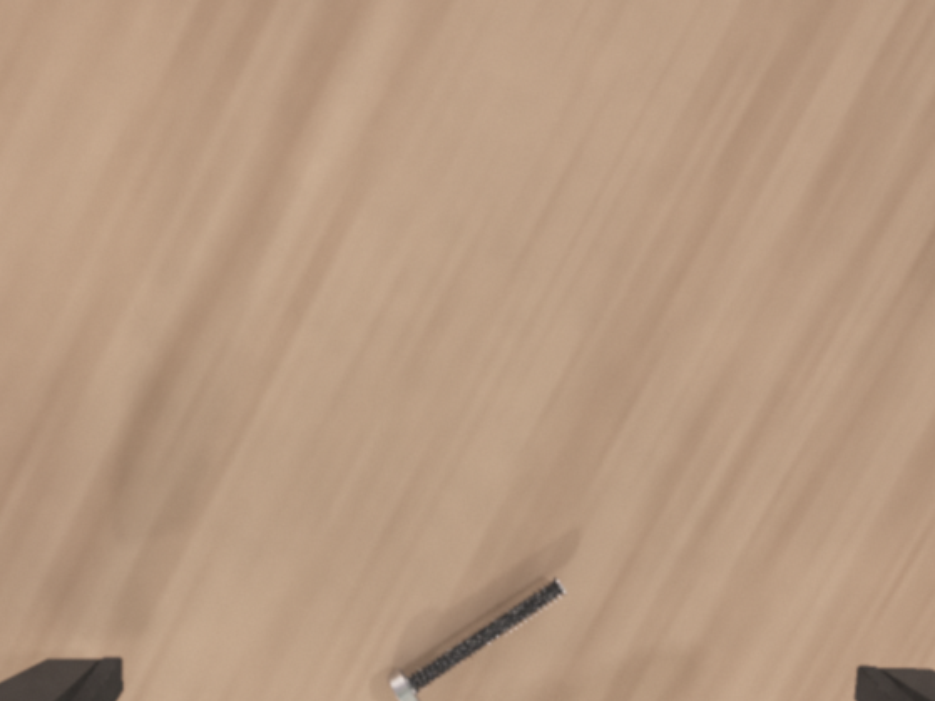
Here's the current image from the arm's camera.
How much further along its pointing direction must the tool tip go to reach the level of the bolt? approximately 1.4 cm
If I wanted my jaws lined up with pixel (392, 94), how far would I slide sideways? 1.2 cm left
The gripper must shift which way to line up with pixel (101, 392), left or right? left
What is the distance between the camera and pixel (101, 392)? approximately 11.4 cm
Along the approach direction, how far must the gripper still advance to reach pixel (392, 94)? approximately 1.4 cm
